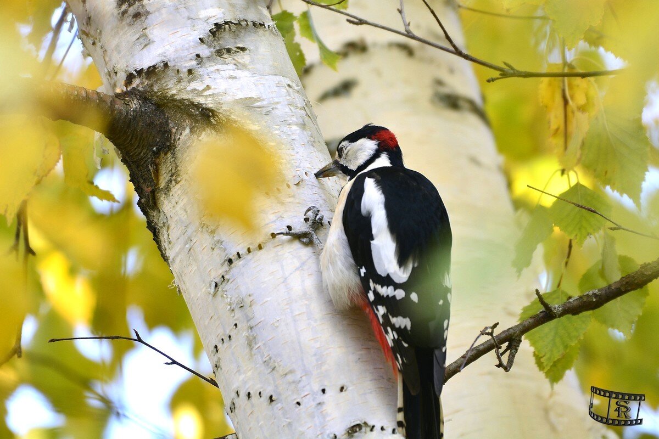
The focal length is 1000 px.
The estimated depth of the thin bare twig at (147, 345) from the camera is 637 mm.
Taking depth into account, the spot at pixel (233, 325) and the thin bare twig at (147, 345) are 104 mm apart.
A string stretched from the spot at pixel (267, 74) to the spot at pixel (274, 364) would measure 198 mm.
By my estimate, the spot at pixel (274, 364) is 534 mm from the camera.
The distance from the camera to the spot at pixel (233, 325) is 556 mm.
Along the camera's viewing axis, the spot at pixel (435, 337) is 597 mm out.
The spot at pixel (267, 74) lies at roughly 636 mm from the camera.
